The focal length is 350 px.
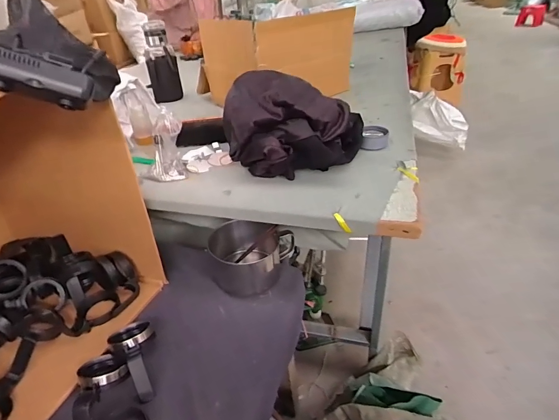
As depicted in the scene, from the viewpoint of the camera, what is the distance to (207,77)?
985mm

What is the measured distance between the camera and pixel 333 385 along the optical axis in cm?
100.2

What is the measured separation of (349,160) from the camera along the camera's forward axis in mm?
665

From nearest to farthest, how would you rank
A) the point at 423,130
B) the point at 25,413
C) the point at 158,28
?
1. the point at 25,413
2. the point at 158,28
3. the point at 423,130

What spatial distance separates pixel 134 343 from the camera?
561 millimetres

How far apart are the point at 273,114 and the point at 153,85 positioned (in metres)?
0.646

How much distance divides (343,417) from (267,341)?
0.856ft

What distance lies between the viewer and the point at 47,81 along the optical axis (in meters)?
0.365

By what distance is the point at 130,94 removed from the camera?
2.530 ft

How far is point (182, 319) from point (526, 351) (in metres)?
1.093

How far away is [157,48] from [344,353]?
1.073m

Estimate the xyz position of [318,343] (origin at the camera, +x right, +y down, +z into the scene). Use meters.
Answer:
(0.119, 0.404, 1.070)

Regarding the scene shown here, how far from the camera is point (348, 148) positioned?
0.757m

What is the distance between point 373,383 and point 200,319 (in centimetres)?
40.9

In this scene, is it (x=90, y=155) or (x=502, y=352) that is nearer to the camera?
(x=90, y=155)

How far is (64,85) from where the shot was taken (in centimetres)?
37.4

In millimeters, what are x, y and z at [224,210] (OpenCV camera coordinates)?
(-97, 0, 620)

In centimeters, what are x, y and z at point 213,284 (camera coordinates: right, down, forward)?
(-13.2, 14.8, 70.3)

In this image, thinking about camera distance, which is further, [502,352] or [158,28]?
[502,352]

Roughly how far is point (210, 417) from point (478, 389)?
0.867 meters

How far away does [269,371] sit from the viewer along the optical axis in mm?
584

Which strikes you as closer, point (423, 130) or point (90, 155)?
point (90, 155)

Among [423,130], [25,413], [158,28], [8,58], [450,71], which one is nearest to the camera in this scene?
[8,58]
